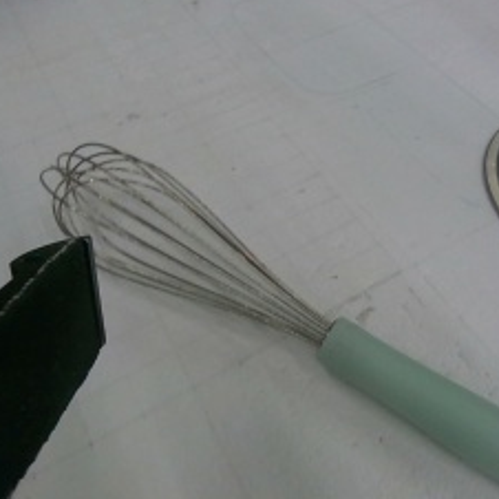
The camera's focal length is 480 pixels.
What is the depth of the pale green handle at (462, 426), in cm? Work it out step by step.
Physical size: about 2.4 cm
Opposite edges: (448, 449), (480, 398)
Apparent size = sqrt((480 - 448)^2 + (449 - 398)^2) = 60 px
Distance = focal length * physical size / apparent size = 480 * 2.4 / 60 = 19.2 cm
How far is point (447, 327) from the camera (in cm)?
23.1
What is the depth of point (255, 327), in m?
0.231
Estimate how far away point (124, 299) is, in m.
0.240
